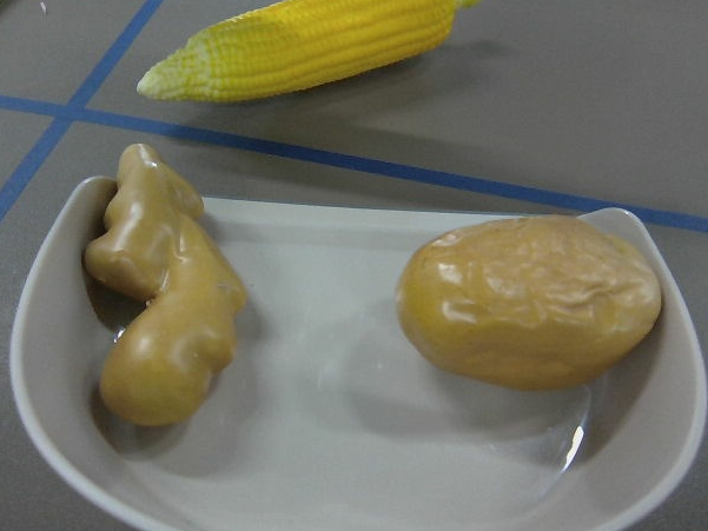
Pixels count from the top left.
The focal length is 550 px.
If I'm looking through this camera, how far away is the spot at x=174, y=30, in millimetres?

343 millimetres.

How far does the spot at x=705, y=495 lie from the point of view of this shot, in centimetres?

20 centimetres.

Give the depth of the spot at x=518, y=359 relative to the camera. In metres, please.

0.18 metres.

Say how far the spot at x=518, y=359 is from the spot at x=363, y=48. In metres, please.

0.19 metres.

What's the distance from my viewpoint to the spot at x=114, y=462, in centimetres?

19 centimetres.

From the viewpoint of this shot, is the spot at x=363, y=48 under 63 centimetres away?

Yes.

